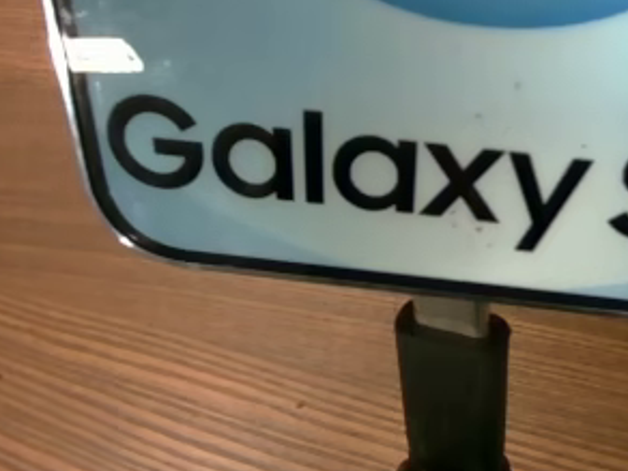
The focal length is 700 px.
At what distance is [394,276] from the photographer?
65mm

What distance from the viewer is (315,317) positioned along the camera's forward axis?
0.330m

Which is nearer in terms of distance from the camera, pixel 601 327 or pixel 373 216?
pixel 373 216

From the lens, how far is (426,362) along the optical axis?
0.076m

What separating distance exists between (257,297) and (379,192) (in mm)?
288

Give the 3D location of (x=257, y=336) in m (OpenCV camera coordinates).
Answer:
(-0.025, 0.048, 0.346)

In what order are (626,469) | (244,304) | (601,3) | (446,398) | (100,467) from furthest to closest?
(100,467), (244,304), (626,469), (446,398), (601,3)

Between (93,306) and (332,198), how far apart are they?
0.358 m

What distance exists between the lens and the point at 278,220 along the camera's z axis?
0.213 ft

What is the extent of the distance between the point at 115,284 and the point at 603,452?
0.258 m

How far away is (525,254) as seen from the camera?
0.060 metres

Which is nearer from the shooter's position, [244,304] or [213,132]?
[213,132]

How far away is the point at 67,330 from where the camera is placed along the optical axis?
0.409 meters

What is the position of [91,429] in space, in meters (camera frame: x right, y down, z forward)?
(-0.116, 0.104, 0.404)

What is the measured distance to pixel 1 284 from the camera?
433 mm

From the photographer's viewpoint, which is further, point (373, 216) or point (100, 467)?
point (100, 467)

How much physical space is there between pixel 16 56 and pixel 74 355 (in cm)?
16.7

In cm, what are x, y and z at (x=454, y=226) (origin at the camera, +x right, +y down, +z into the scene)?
(1.2, -0.1, 6.0)

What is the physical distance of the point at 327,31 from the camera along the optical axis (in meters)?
0.057

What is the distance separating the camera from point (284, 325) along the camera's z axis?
338 mm

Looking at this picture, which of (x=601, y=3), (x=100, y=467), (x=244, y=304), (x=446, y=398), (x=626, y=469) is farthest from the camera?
(x=100, y=467)

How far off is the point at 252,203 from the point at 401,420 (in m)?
0.263
